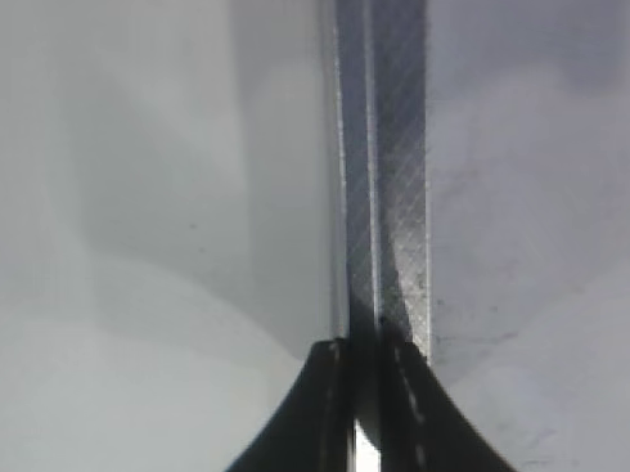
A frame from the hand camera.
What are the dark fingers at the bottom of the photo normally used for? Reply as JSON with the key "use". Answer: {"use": "gripping and holding objects"}
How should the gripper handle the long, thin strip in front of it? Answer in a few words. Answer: Grip it gently and squarely.
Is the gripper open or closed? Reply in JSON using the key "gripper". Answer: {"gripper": "closed"}
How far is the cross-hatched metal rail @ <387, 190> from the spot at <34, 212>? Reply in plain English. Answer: Taking depth into account, the cross-hatched metal rail @ <387, 190> and the spot at <34, 212> are 6.1 cm apart.
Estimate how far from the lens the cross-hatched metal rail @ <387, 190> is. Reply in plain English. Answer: The camera sees the cross-hatched metal rail @ <387, 190> at a depth of 11.6 cm.
